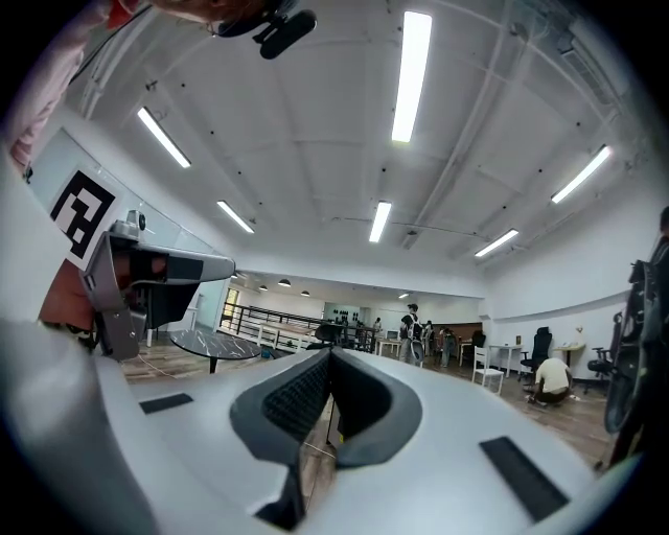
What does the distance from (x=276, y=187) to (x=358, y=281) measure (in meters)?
3.02

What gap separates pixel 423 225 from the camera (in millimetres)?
3245

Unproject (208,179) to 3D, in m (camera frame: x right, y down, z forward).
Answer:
(-2.776, -2.083, 2.694)

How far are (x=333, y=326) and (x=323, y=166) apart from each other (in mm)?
2687

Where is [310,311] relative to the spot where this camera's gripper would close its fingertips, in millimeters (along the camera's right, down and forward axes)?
(-675, 1209, 4770)

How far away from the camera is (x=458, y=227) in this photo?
300.2cm

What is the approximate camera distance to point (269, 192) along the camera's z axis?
334.1 cm

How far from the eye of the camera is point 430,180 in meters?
2.27

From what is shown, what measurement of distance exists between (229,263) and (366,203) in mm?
3502

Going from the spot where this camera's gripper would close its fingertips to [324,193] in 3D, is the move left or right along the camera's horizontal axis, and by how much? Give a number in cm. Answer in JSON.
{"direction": "left", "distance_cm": 16.6}

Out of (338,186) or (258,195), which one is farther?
(258,195)

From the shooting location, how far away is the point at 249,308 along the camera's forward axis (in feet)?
13.80

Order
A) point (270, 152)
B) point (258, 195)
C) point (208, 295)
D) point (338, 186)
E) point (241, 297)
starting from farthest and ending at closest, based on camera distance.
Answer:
1. point (241, 297)
2. point (208, 295)
3. point (258, 195)
4. point (338, 186)
5. point (270, 152)

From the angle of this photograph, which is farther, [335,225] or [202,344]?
[335,225]

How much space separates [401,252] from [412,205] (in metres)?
1.55

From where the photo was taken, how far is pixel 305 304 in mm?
4941

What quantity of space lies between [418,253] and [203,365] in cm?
534.2

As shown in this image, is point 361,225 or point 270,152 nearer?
point 270,152

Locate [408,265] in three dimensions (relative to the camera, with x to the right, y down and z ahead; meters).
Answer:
(2.075, -0.167, 4.089)

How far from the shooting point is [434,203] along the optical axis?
103.59 inches

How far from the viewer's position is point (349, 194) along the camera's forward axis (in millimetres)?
3103

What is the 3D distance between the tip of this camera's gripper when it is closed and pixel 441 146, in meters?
2.89

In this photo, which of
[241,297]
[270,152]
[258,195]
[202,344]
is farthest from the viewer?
[241,297]

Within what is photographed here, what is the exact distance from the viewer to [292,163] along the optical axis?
2.56 metres

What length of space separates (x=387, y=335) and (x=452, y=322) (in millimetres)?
2570

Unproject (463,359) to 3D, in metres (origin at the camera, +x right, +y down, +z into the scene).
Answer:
(4.080, 2.743, 3.698)

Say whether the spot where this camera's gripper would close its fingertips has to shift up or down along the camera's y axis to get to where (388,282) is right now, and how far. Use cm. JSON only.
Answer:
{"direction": "down", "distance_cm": 22.8}
